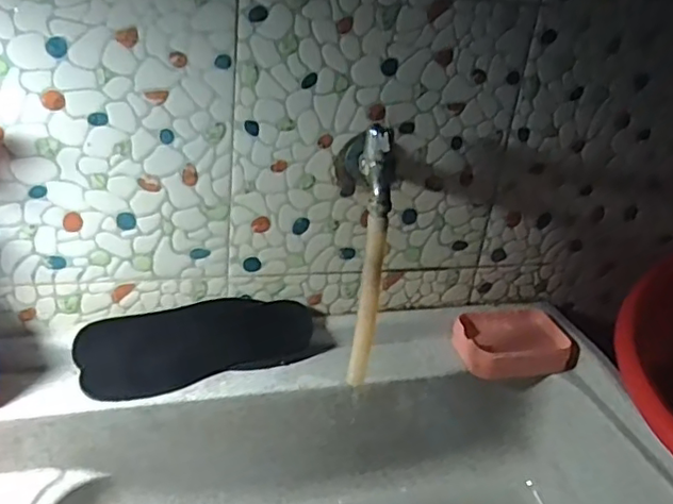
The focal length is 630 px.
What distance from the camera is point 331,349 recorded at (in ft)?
2.35

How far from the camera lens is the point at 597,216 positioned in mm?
773

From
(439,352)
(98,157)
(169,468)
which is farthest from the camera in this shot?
(439,352)

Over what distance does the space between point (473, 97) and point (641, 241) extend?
325 millimetres

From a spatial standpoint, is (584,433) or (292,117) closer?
(292,117)

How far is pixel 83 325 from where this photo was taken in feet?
2.15

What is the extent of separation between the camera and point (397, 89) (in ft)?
2.04

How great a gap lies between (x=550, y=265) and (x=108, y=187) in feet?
1.73

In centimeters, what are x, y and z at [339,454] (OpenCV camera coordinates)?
(0.3, 22.8, 70.8)

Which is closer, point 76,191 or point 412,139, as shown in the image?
point 76,191

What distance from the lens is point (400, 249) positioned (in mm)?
716

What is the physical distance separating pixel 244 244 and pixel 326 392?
0.586ft

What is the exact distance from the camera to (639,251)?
2.635 feet

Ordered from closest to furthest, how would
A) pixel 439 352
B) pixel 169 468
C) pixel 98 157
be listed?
pixel 98 157
pixel 169 468
pixel 439 352

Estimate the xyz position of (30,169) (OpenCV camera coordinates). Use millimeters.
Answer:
(-276, -74, 567)

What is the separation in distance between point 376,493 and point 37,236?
1.516ft

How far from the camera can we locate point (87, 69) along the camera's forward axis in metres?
0.54

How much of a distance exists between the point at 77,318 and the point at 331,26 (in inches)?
15.42

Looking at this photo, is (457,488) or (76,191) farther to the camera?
(457,488)

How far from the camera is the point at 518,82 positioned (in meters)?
0.65

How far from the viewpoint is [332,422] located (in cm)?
67.9

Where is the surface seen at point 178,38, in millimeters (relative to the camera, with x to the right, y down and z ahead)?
(-138, -186, 549)

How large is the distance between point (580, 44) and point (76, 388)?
0.62m
